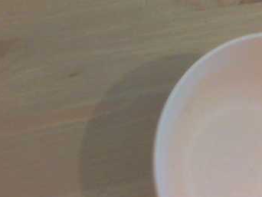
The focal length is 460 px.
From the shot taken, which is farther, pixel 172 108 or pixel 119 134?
pixel 119 134

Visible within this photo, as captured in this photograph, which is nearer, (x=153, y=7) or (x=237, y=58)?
(x=237, y=58)

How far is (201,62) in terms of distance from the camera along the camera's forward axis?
0.221m

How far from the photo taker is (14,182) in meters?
0.244

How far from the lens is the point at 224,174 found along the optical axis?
0.839 feet

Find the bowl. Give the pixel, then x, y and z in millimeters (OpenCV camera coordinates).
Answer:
[253,149], at (67, 28, 261)

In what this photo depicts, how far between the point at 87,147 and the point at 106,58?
53mm

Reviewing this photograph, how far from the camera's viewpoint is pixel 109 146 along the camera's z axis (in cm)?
25.5

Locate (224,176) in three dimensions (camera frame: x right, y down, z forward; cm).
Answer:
(5.0, 4.2, 25.6)

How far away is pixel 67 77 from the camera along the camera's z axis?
0.262 metres

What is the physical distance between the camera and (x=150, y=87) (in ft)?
0.874

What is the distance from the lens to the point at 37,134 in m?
0.251

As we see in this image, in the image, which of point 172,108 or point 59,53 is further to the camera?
point 59,53

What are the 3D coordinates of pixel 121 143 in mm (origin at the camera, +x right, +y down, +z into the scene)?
(-5, 25, 256)

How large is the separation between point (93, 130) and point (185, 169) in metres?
0.054

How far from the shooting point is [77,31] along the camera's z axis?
0.269 meters

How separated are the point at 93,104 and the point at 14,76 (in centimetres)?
4.8

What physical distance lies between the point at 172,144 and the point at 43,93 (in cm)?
7.7
